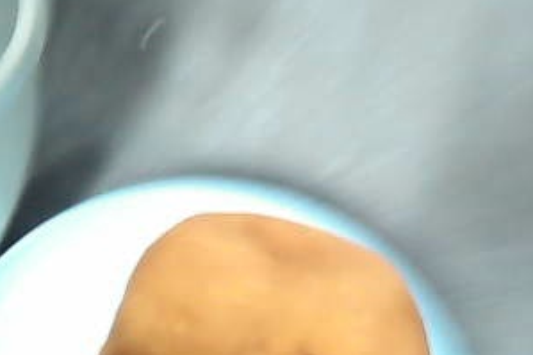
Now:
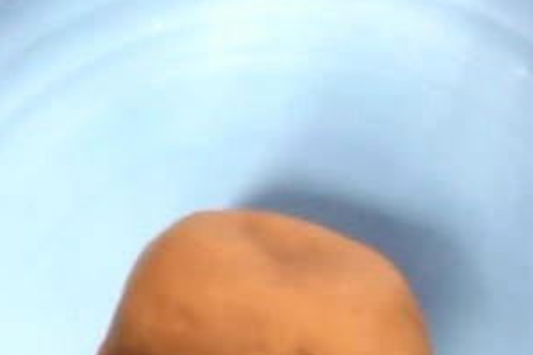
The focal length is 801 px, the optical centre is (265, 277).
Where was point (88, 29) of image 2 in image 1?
[127, 238]
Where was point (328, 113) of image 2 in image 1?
hidden
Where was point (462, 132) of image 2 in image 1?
hidden
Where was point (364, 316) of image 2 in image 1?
moved
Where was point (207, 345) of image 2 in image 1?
moved
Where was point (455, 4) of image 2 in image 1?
hidden
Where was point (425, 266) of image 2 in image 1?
out of view
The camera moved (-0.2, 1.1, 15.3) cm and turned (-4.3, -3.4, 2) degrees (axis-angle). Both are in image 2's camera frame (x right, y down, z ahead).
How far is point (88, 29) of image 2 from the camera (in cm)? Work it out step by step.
In image 1: (127, 238)
Lens distortion: small
Corrected for the turn = (127, 238) rotated by (4.3, 3.4, -2) degrees = (172, 182)
Parallax in y = 182 - 29 = 153 px
Pixels from centre = 182 - 277 = -95 px
Depth = (focal length · move down - pixels from centre · move ahead) / parallax = (801 · 1.1 - (-95) · 15.3) / 153 = (881.1 - (-1453.5)) / 153 = 2334.6 / 153 = 15.3 cm
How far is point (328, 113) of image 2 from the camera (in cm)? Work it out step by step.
In image 1: hidden, so can't triangulate
Estimated depth ≈ 15.5 cm
